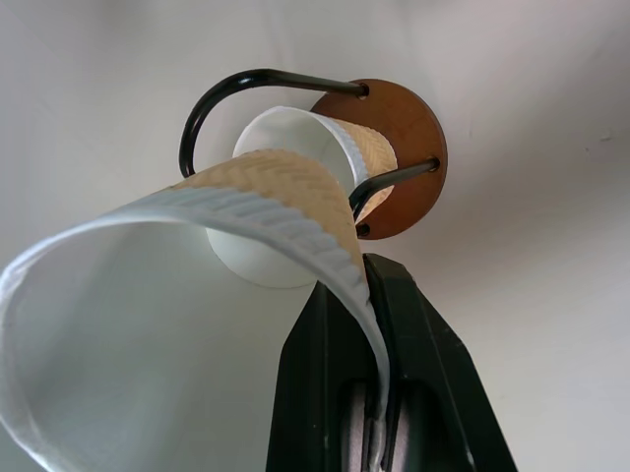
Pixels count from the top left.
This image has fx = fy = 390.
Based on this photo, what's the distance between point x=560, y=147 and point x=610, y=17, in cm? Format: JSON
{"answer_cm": 6.5}
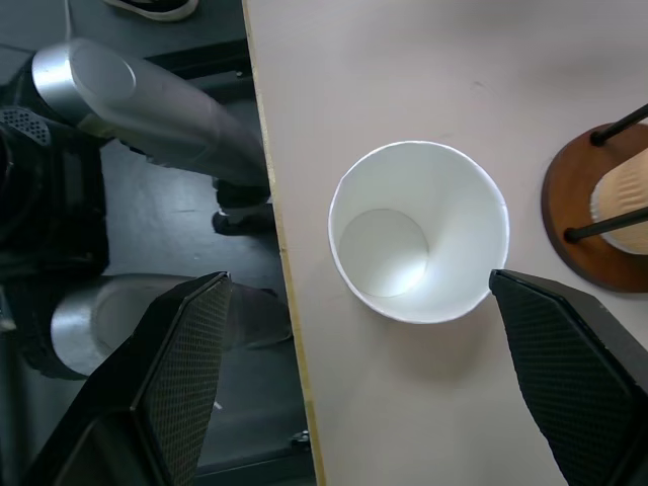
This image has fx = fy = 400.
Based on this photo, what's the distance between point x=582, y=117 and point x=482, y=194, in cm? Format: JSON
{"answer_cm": 15.3}
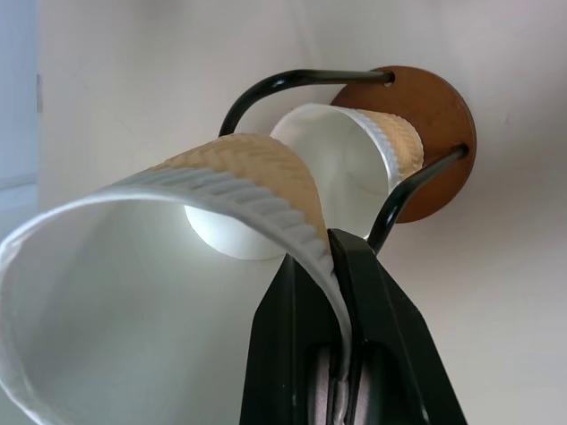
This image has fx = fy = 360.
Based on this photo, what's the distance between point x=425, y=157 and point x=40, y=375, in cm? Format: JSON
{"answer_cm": 22.6}
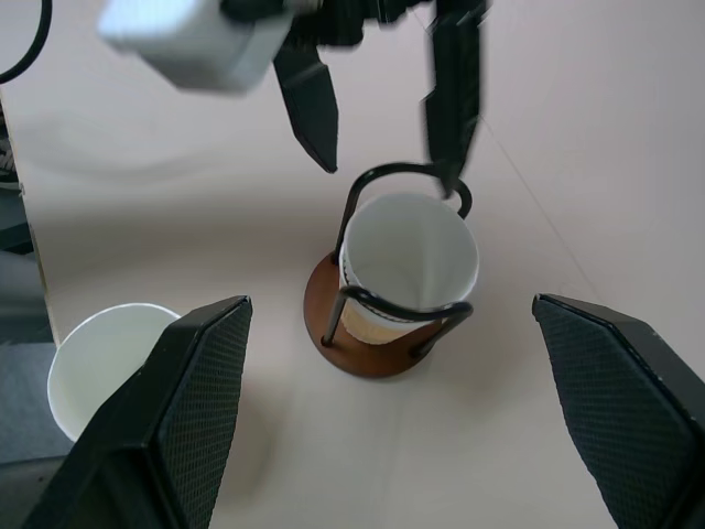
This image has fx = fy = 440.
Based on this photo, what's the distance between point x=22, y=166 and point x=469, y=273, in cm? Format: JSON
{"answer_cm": 35.0}
